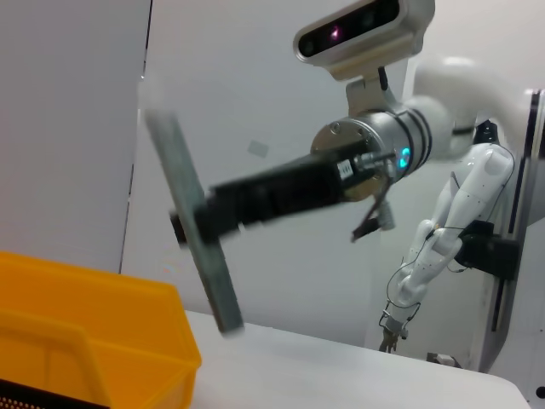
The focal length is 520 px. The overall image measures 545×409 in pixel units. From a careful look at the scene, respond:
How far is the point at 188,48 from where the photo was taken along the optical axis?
806mm

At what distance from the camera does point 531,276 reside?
1822 mm

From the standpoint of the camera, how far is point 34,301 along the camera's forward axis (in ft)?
1.565

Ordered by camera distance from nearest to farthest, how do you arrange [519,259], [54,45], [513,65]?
[54,45] → [519,259] → [513,65]

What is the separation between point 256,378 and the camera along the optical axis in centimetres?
58.1

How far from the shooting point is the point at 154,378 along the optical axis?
1.461 ft

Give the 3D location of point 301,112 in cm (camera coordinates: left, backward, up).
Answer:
(-5.1, -78.4, 14.2)

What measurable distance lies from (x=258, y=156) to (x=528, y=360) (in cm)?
152.3

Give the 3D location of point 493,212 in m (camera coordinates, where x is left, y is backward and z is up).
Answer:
(-0.835, -1.930, -0.021)

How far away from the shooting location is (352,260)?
2.571 feet

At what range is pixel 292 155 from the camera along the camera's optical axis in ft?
2.593

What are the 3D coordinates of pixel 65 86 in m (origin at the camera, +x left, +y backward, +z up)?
(0.304, -0.790, 0.182)

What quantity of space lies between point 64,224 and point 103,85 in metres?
0.226

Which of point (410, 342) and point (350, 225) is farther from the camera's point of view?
point (410, 342)

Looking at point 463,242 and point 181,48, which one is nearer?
point 181,48

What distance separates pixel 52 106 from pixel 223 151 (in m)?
0.265

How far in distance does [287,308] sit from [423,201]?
177.5cm

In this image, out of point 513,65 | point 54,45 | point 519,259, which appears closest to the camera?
point 54,45

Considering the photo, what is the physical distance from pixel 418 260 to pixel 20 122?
1.423 m

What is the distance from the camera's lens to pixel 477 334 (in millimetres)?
1957

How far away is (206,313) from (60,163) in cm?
32.4

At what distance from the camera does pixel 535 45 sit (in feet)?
7.200

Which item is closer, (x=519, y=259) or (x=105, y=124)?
(x=105, y=124)
